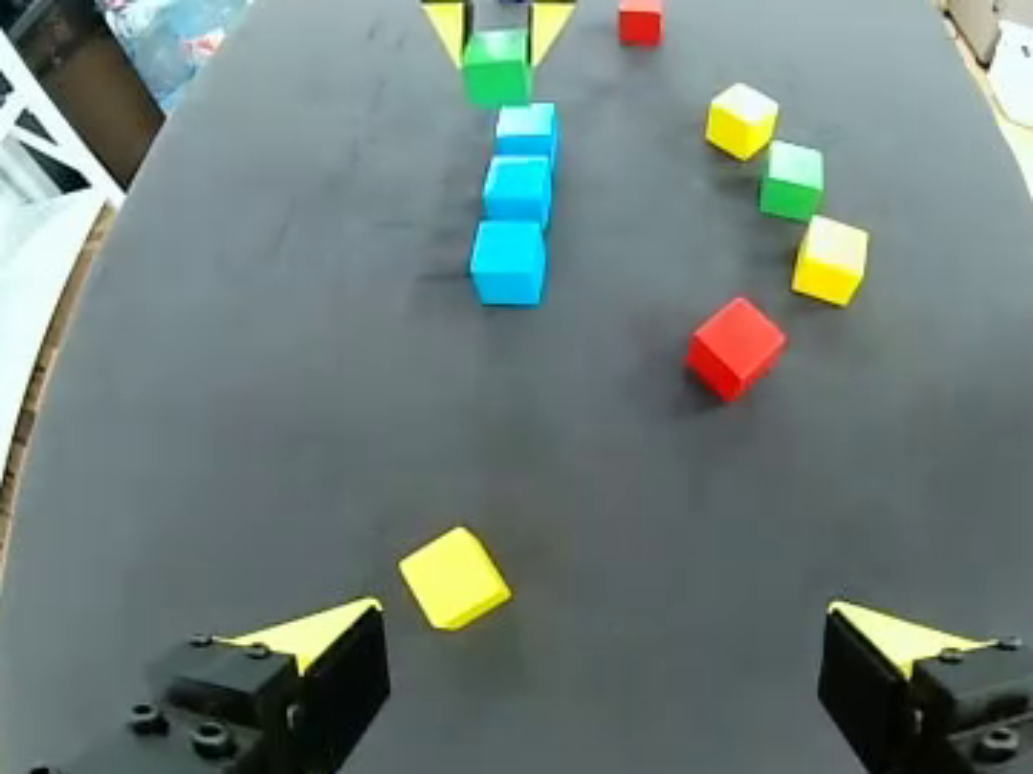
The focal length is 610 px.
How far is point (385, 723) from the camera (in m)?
0.222
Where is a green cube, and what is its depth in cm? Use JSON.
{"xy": [494, 61], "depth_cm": 25.1}
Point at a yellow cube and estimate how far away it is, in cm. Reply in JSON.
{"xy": [454, 580], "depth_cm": 22.1}
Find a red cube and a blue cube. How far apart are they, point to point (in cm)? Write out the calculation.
Red cube: pixel (736, 348), depth ≈ 25.8 cm
Blue cube: pixel (506, 247), depth ≈ 28.1 cm
Offset across the image ≈ 11.5 cm
Depth offset = 28.1 - 25.8 = 2.3 cm
Total distance = √(offset across the image² + depth offset²) = √(11.5² + 2.3²) = 11.7 cm
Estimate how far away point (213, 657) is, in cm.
6.8
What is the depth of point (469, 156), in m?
0.342
